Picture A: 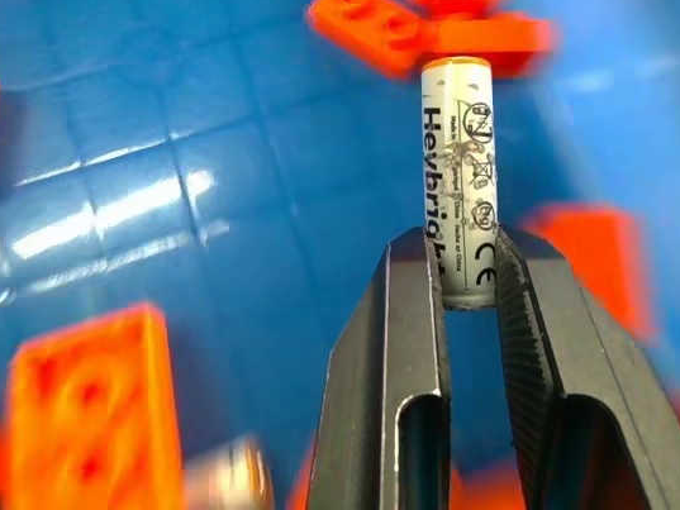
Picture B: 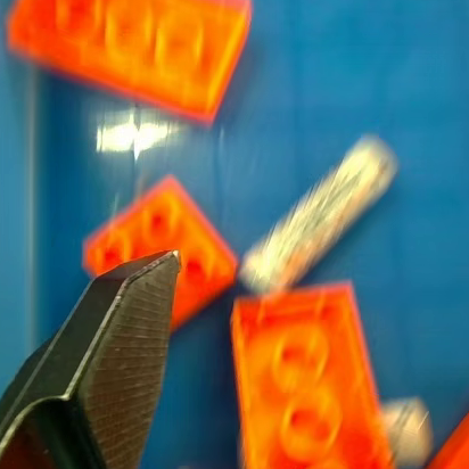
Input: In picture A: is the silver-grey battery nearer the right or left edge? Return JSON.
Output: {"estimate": "right"}
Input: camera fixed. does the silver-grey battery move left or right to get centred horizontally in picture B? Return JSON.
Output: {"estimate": "left"}
